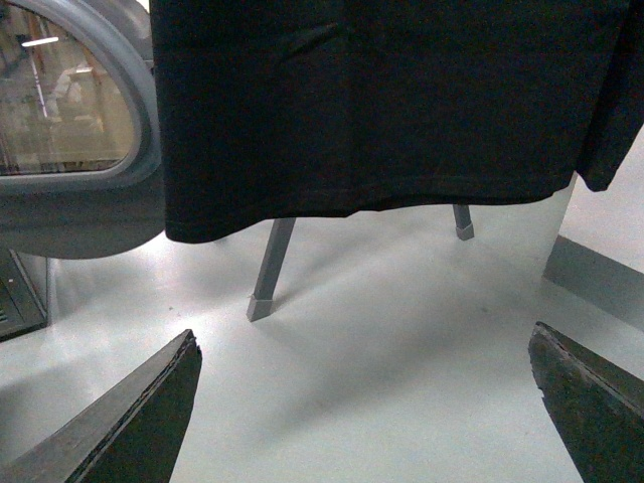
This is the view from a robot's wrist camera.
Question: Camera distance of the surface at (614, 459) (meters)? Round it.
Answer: 0.07 m, roughly.

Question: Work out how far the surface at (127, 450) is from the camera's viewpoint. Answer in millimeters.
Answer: Estimated at 69 mm.

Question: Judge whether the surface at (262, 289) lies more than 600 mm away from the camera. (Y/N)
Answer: Y

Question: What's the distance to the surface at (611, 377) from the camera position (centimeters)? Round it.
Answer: Its depth is about 8 cm.

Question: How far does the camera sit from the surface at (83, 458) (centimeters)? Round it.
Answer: Looks like 6 cm.

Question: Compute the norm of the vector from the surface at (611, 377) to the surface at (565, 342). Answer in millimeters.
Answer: The distance is about 13 mm.

